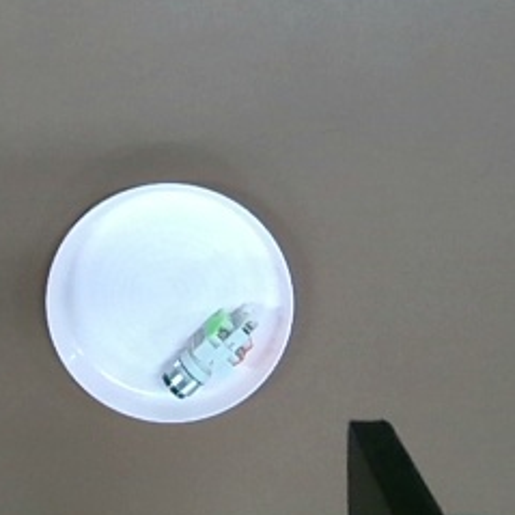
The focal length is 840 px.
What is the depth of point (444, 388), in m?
0.642
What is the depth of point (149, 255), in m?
0.631
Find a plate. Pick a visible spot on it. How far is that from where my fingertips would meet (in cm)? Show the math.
Where the fingertips would meet: at (103, 438), depth ≈ 16.4 cm
Plate: at (164, 255), depth ≈ 63.1 cm
Ahead = object depth - fingertip depth = 63.1 - 16.4 = 46.7 cm
Right of the fingertips ≈ 1.6 cm
Down from the fingertips ≈ 3.1 cm
Distance = √(ahead² + right² + down²) = √(46.7² + 1.6² + 3.1²) = 46.8 cm
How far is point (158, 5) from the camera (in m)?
0.615
